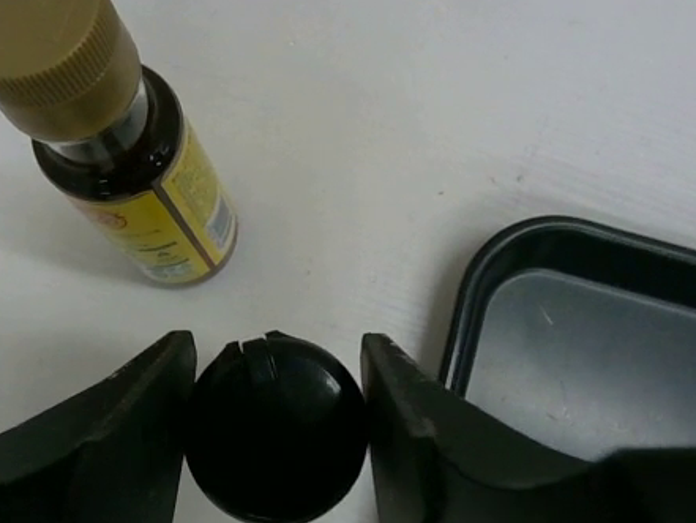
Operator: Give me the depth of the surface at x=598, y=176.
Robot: 10.5 inches.
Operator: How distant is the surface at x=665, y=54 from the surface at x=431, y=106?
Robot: 4.2 inches.
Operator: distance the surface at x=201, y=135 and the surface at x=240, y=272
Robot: 2.4 inches.
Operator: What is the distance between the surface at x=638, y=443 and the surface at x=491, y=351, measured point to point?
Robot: 2.6 inches.
